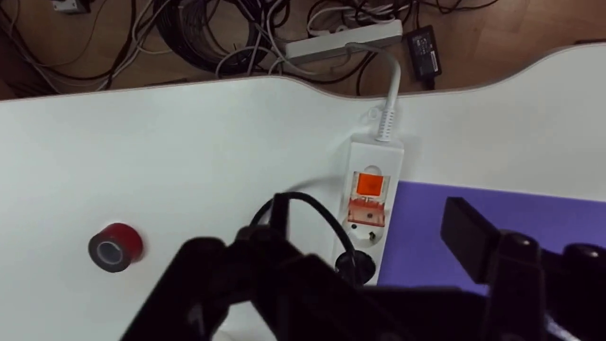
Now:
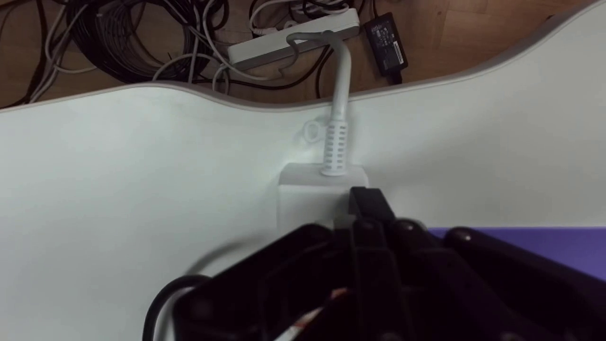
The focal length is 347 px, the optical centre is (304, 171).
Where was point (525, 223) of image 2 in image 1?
[502, 187]
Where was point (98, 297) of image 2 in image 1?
[220, 207]
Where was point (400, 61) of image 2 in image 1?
[435, 69]
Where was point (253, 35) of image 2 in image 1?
[309, 35]
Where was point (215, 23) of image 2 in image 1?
[276, 22]
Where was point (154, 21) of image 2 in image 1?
[225, 16]
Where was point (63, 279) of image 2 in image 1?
[201, 192]
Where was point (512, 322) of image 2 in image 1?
on the gripper
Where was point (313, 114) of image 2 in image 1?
[374, 103]
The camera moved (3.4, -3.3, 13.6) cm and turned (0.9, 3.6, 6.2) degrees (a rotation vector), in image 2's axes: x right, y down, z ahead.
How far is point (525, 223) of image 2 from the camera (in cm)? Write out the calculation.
Same point in image 1: (502, 187)
Lens distortion: small
Corrected for the turn = (502, 187) rotated by (-0.9, -3.6, -6.2) degrees = (475, 172)
Shift in y = 172 - 223 = -51 px
Pixels from centre = 172 - 171 = 1 px
Depth = (focal length * move down - pixels from centre * move ahead) / shift = (347 * (-3.3) - 1 * 13.6) / (-51) = (-1145.1 - 13.6) / (-51) = -1158.7 / (-51) = 22.7 cm
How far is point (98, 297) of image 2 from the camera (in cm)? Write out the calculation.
Same point in image 1: (220, 207)
Lens distortion: small
Corrected for the turn = (220, 207) rotated by (-0.9, -3.6, -6.2) degrees = (201, 223)
Shift in x = 201 - 98 = 103 px
Pixels from centre = 201 - 304 = -103 px
Depth = (focal length * move right - pixels from centre * move ahead) / shift = (347 * 3.4 - (-103) * 13.6) / 103 = (1179.8 - (-1400.8)) / 103 = 2580.6 / 103 = 25.1 cm
